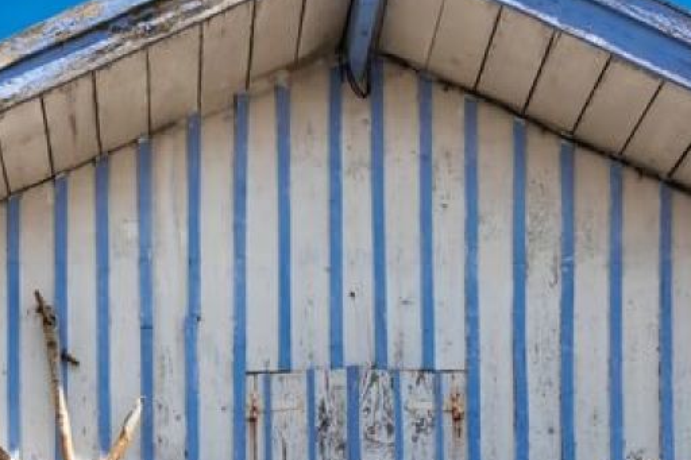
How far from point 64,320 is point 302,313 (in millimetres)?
1098

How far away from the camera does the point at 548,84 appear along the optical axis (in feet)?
29.5

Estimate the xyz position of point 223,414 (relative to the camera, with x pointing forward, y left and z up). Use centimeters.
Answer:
(902, 56, -84)

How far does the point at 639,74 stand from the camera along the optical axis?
865 centimetres

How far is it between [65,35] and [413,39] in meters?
1.75

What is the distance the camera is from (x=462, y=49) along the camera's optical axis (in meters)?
9.01

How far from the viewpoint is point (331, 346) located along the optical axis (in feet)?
29.9

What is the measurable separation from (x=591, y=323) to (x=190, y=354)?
1845 millimetres

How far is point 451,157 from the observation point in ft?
30.5

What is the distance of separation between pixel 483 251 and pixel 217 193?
4.13 ft

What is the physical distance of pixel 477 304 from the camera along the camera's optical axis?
9.21 m

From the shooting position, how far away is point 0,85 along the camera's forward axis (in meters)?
8.13

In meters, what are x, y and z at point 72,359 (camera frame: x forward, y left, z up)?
(8.94, 1.24, -0.59)

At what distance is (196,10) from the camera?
824 cm

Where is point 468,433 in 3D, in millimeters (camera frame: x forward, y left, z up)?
(9096, -557, -925)

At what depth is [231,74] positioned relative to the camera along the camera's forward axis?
29.7 ft

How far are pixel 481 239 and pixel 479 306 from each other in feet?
1.03

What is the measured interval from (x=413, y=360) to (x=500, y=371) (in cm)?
39
